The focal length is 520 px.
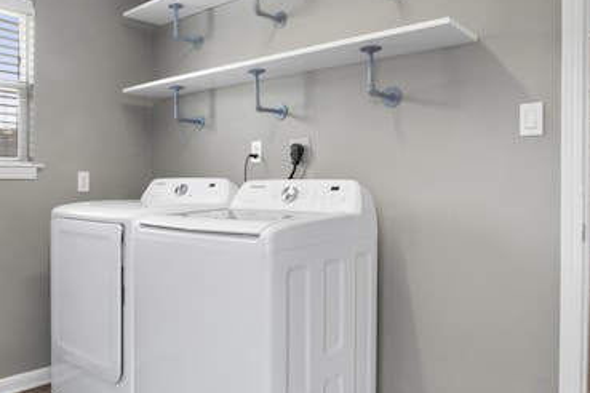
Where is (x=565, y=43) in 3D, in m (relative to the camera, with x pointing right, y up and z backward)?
(0.84, 0.48, -1.73)

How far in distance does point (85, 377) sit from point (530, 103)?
6.58ft

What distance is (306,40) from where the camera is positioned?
2.35 meters

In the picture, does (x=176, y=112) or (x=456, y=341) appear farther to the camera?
(x=176, y=112)

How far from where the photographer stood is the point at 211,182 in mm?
2444

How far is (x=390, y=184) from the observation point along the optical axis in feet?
6.97

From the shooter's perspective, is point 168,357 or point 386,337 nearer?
point 168,357

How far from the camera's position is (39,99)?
2.47 meters

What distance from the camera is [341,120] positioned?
2247mm

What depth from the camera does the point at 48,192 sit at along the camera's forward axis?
253 cm

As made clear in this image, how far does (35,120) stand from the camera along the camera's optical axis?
2.46 meters

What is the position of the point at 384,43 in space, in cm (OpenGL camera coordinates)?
(31, 55, -189)

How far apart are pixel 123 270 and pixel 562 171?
155cm

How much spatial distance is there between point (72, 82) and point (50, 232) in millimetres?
805

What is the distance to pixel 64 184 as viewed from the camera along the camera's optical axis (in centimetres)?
260

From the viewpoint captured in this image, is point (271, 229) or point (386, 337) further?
point (386, 337)

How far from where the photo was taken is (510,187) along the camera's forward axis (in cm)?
186

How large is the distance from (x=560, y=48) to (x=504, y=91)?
0.20 meters

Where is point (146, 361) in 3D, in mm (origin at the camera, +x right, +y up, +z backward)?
(-531, -587, -1804)

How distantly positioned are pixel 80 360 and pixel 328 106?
1.52 meters

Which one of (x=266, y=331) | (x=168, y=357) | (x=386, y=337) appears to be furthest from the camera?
(x=386, y=337)

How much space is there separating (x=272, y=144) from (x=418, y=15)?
86cm

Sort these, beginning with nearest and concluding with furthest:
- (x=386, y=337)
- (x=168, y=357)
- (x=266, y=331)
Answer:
(x=266, y=331), (x=168, y=357), (x=386, y=337)
